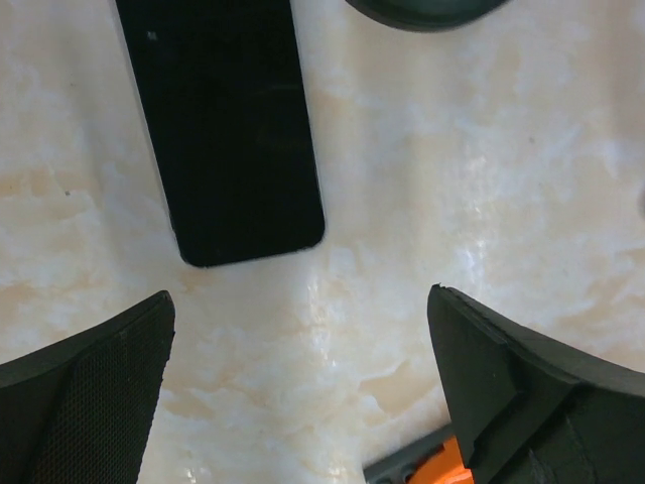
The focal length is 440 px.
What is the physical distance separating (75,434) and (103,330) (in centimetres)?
2.7

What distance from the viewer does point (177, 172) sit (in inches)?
7.60

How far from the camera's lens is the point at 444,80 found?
200 mm

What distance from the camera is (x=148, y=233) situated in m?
0.205

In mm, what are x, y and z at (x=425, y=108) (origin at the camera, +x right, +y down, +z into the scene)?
(47, -62, 203)

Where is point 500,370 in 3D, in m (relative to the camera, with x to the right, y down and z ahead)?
(0.040, 0.029, 0.100)

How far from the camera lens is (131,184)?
0.198 meters

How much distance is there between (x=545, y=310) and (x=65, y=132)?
0.831 feet

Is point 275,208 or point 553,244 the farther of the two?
point 553,244

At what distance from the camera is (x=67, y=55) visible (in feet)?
0.597

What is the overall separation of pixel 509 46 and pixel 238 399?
0.219 m

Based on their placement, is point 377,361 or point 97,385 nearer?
point 97,385

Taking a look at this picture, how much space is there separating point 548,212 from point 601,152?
3.7cm

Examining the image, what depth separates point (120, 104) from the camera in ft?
0.619

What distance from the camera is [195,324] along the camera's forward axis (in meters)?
0.219

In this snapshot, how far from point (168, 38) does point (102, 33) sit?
0.031 meters

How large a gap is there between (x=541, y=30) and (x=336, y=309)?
161 millimetres

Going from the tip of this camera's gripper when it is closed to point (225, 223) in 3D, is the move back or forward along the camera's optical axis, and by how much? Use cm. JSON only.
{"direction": "forward", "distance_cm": 5.2}

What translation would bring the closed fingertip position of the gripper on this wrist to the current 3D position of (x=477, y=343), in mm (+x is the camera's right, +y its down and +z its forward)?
(45, 6, -37)

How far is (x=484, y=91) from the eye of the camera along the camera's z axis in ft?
0.667

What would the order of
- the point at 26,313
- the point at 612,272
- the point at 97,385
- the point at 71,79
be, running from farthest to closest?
1. the point at 612,272
2. the point at 26,313
3. the point at 71,79
4. the point at 97,385

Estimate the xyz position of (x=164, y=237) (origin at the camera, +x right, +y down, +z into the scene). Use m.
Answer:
(-0.076, -0.002, 0.206)

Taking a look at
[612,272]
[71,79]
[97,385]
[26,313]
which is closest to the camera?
[97,385]

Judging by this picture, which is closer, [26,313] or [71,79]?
[71,79]

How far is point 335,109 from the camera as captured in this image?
0.652 feet

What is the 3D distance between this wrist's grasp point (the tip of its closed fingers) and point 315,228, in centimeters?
6.4

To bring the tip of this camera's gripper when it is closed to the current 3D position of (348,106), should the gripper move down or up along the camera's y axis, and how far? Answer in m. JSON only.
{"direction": "up", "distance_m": 0.081}
